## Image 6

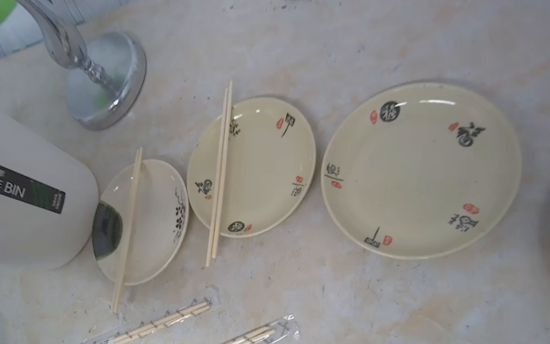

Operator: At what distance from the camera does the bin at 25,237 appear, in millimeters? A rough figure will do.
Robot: About 322 millimetres.
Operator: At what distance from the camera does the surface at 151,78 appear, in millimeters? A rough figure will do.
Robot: About 475 millimetres.
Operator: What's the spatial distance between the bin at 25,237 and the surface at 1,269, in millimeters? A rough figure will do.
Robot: About 223 millimetres.
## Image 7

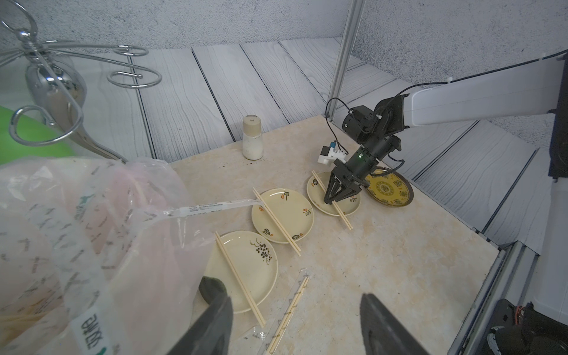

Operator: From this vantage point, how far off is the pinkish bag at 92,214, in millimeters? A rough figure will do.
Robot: About 172 millimetres.
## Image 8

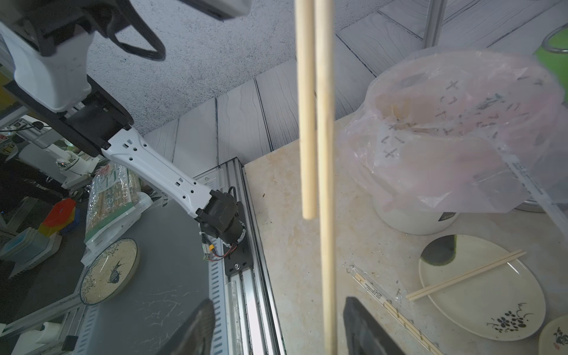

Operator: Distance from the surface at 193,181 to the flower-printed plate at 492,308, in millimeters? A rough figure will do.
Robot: About 543 millimetres.
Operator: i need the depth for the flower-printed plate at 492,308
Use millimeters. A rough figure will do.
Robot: About 300 millimetres.
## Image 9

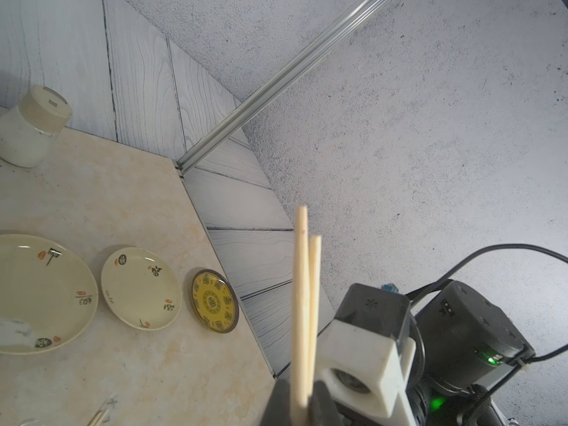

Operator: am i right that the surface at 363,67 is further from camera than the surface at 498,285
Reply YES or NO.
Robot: YES.
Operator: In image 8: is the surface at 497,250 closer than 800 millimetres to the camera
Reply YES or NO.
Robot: YES.
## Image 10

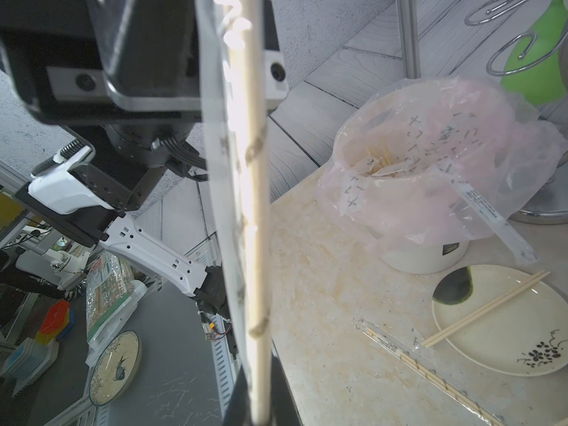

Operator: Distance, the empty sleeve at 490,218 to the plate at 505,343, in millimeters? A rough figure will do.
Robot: About 231 millimetres.
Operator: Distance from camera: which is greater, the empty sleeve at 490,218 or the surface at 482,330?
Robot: The surface at 482,330.
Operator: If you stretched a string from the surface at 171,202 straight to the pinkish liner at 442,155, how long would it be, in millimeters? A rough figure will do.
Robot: About 647 millimetres.
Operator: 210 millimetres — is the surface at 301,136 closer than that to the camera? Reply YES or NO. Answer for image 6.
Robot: NO.
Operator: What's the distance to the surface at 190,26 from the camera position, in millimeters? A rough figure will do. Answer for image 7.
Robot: About 420 millimetres.
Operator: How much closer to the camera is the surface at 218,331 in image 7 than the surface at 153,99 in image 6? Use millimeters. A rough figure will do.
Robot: 383 millimetres.
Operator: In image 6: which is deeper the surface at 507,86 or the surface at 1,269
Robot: The surface at 1,269.
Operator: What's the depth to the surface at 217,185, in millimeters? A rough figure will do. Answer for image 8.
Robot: About 657 millimetres.
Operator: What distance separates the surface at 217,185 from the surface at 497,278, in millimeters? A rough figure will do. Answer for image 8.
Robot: About 666 millimetres.
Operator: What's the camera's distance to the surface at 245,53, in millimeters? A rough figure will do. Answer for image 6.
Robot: About 430 millimetres.
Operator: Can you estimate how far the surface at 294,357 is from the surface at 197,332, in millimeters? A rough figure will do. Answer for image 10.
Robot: About 265 millimetres.
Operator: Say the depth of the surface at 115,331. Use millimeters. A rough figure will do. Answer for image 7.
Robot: About 120 millimetres.
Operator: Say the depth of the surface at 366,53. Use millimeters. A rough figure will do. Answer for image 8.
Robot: About 596 millimetres.
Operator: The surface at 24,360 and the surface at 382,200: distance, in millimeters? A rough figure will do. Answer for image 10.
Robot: About 2781 millimetres.
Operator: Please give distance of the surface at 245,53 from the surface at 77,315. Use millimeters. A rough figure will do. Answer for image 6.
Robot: About 384 millimetres.
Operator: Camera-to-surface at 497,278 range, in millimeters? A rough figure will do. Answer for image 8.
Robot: About 316 millimetres.
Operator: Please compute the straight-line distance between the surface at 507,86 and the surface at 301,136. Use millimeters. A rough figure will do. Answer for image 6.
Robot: About 176 millimetres.
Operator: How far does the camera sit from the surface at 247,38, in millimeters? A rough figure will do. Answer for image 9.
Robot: About 608 millimetres.
